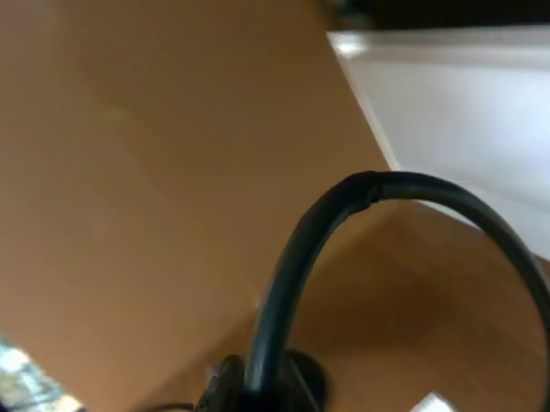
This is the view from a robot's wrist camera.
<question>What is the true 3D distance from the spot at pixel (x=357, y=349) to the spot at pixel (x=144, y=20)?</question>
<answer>66.4 centimeters.</answer>
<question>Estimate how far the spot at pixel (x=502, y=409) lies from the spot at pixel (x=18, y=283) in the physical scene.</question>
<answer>78.8 centimeters.</answer>
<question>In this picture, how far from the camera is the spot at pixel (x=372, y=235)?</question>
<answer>108.1 centimeters.</answer>
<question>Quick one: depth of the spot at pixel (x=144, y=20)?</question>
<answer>79.8 centimeters.</answer>
